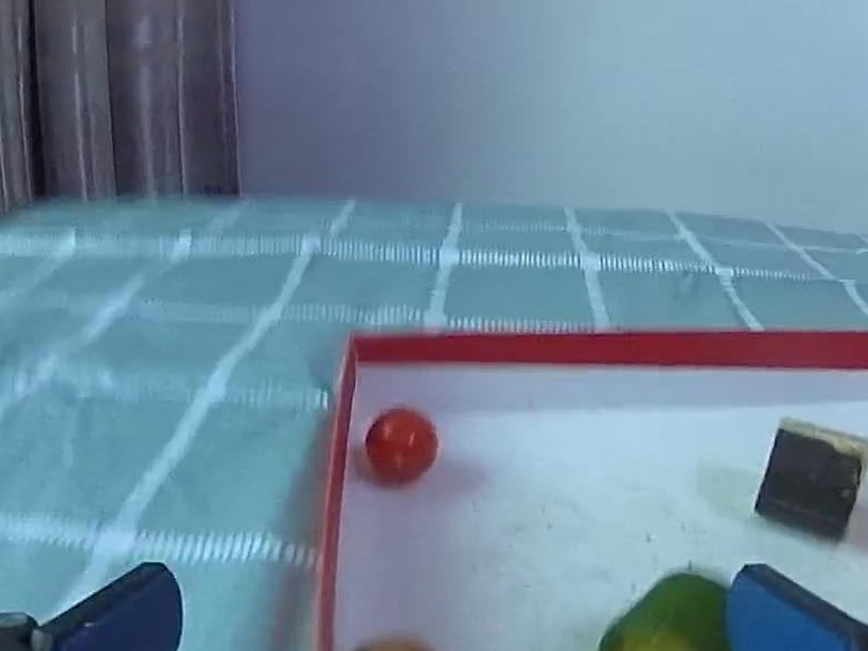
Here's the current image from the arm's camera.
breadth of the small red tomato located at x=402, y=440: 2.6 cm
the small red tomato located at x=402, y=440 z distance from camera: 29.4 cm
